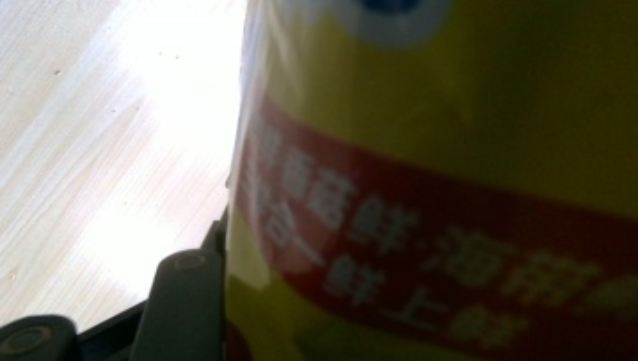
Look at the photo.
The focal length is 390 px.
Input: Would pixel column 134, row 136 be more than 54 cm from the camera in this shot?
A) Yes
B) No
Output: B) No
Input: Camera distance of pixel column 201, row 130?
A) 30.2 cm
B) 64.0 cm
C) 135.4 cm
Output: A) 30.2 cm
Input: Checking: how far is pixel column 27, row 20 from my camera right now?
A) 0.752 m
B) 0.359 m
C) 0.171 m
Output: C) 0.171 m
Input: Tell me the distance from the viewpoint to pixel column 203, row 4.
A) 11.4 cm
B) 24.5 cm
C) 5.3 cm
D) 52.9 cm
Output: B) 24.5 cm
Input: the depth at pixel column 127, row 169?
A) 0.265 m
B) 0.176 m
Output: A) 0.265 m
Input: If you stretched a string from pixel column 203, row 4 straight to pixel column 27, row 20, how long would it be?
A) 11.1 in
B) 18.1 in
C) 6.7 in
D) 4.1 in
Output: D) 4.1 in
